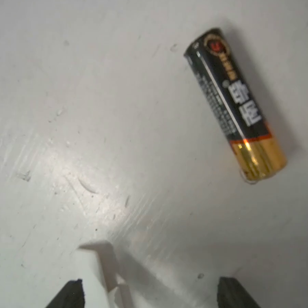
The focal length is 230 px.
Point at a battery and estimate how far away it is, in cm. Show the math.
Position in the image: (236, 105)
Endpoints: (199, 36), (269, 177)
Size in pixels = √((269 - 199)² + (177 - 36)²) = 157 px
Actual size ≈ 5.0 cm
Distance from the camera = focal length × actual size / size in pixels = 230 × 5.0 / 157 = 7.3 cm
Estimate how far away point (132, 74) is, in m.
0.093
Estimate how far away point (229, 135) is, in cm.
8.1
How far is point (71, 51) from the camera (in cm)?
9.8
